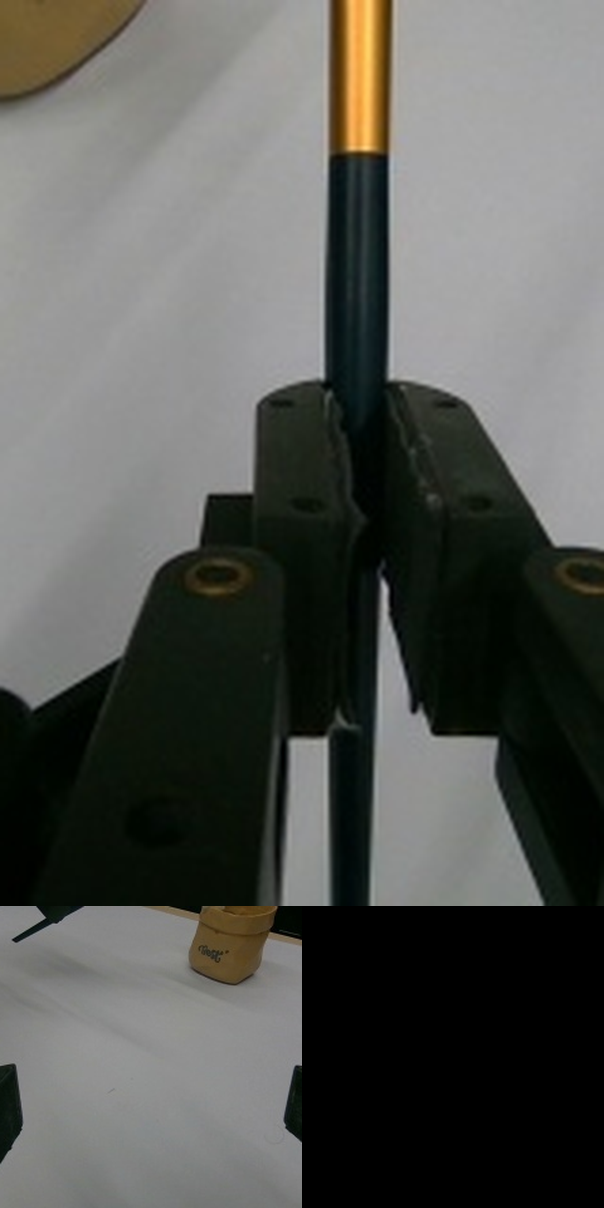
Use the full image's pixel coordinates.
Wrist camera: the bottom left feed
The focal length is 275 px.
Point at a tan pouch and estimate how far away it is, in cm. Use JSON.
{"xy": [231, 944], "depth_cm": 29.1}
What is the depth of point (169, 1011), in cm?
28.5
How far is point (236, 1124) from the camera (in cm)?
18.6
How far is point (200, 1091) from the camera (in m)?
0.207
